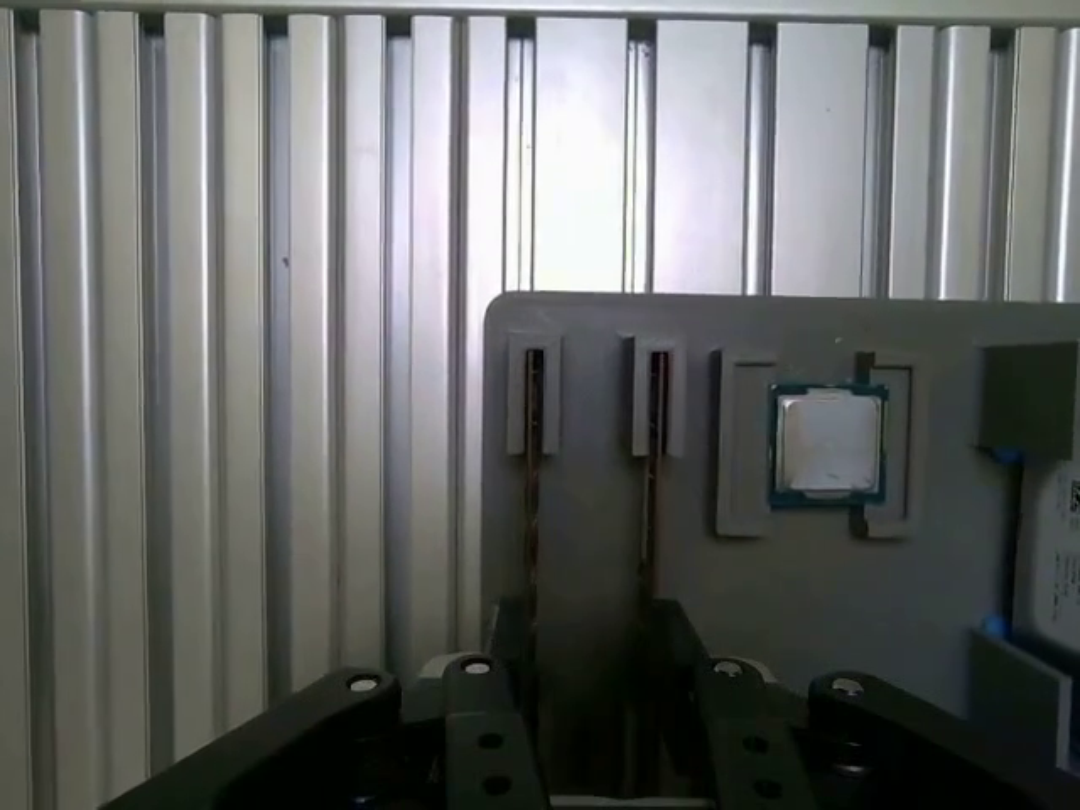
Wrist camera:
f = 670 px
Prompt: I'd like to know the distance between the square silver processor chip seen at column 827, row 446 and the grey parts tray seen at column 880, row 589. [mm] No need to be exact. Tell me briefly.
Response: Roughly 55 mm.

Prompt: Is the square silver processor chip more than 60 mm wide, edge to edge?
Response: no

